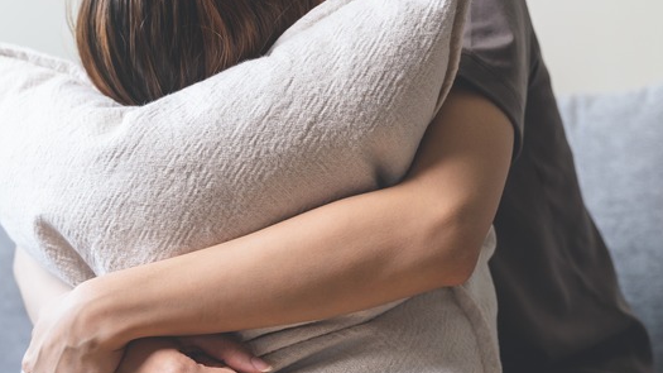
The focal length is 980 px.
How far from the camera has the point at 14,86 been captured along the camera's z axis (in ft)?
2.87

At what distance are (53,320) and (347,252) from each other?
10.1 inches

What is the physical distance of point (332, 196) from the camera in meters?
0.78

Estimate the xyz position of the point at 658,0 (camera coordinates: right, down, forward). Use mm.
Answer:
(493, -280, 1526)

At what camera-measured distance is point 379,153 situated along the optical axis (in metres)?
0.75

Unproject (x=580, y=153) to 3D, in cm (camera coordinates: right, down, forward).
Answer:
(34, -4, 138)

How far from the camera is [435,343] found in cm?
76

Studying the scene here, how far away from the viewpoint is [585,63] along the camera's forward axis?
159 cm

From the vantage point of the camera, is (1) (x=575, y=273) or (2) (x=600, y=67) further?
(2) (x=600, y=67)

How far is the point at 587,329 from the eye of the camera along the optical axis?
1.04 meters

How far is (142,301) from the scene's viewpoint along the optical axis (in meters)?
0.75

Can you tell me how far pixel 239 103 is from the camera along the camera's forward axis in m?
0.73

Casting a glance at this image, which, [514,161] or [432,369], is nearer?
[432,369]

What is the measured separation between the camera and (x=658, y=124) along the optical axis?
4.38 ft

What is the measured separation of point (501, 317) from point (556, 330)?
6 cm

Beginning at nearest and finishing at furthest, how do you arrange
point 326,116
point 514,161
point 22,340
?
point 326,116 < point 514,161 < point 22,340

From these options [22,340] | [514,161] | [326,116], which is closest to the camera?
[326,116]

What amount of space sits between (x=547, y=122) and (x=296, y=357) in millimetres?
403

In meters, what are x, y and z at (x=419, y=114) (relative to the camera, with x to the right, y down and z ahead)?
(0.07, -0.05, 0.75)

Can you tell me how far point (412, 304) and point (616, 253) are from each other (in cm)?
62

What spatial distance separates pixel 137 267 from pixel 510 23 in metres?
0.39

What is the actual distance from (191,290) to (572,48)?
1013 mm

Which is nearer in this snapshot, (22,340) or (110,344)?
(110,344)
